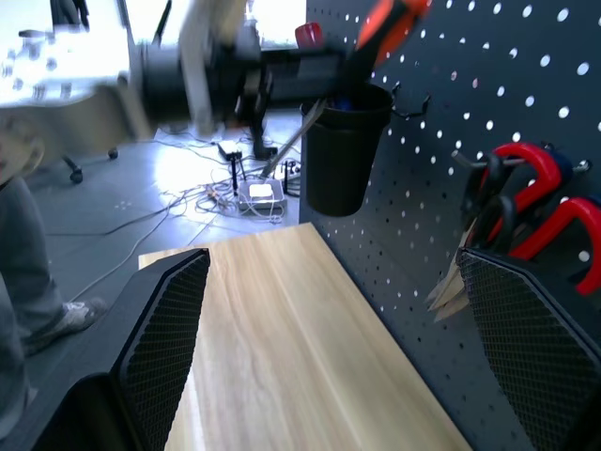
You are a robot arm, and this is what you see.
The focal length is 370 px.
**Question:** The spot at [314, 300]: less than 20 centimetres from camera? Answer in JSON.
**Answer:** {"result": false}

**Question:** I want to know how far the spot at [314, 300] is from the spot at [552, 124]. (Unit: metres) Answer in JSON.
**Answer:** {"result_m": 0.354}

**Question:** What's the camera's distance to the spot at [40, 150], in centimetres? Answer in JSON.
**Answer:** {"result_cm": 19.9}

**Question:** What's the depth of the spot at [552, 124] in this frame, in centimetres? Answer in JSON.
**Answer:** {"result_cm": 21.2}

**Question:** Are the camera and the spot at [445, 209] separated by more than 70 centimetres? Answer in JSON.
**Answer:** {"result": false}

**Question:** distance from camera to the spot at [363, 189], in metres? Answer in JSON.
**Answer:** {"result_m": 0.351}

